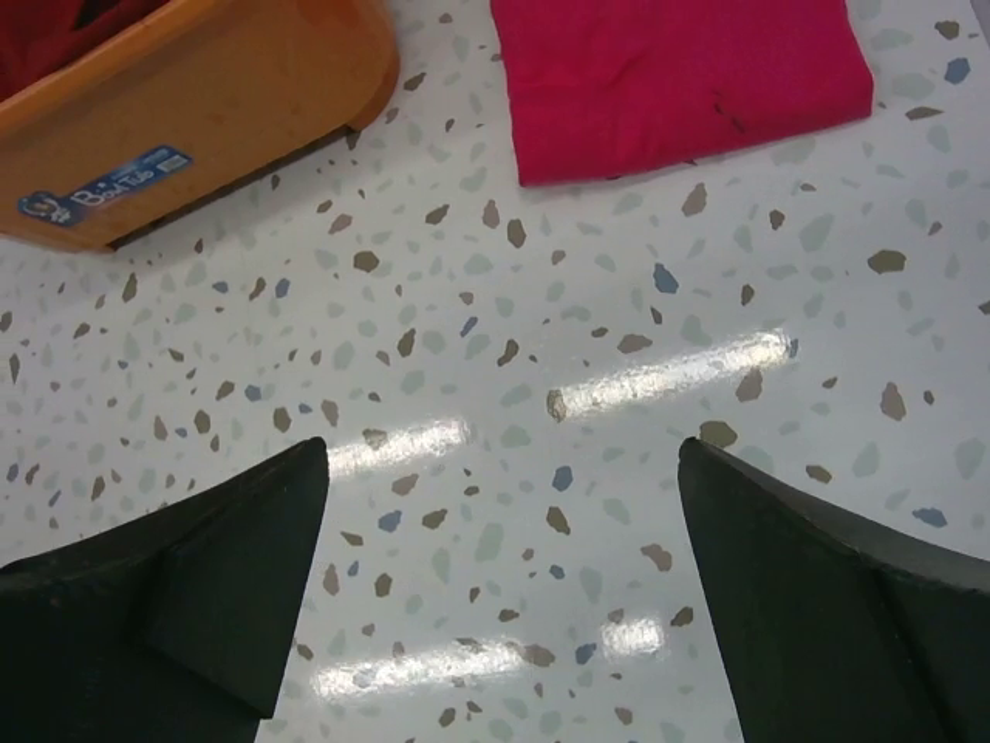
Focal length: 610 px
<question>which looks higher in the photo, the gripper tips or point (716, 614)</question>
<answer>the gripper tips</answer>
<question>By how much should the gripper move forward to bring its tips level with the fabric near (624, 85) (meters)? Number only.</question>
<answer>0.284</answer>
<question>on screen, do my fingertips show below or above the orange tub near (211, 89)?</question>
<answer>below</answer>
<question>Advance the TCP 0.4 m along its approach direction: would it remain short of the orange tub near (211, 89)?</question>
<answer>no</answer>
